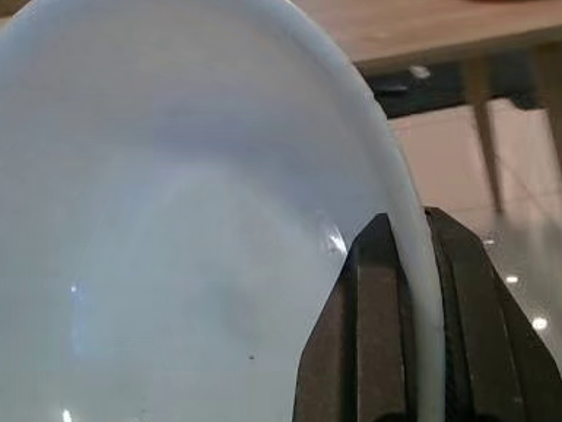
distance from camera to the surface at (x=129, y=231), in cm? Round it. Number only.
15
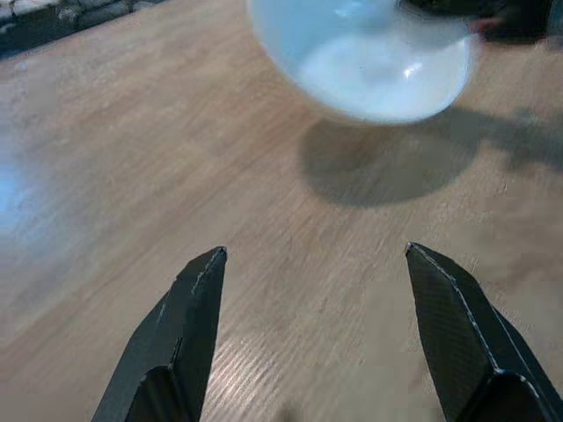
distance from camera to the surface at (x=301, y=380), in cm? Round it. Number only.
18
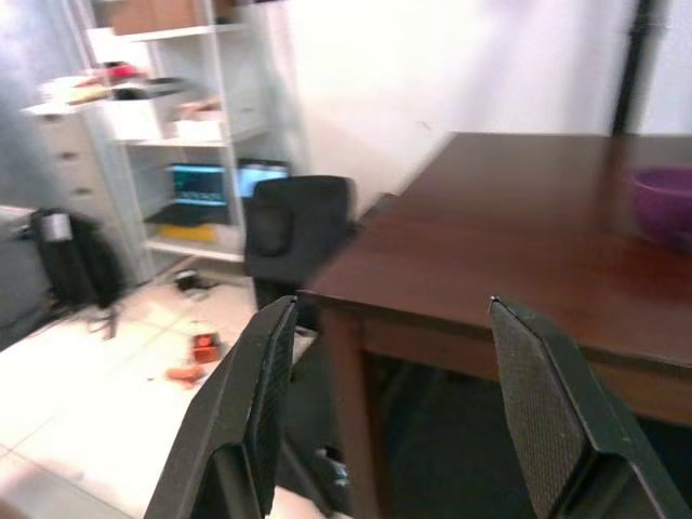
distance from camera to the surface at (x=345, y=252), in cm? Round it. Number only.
48
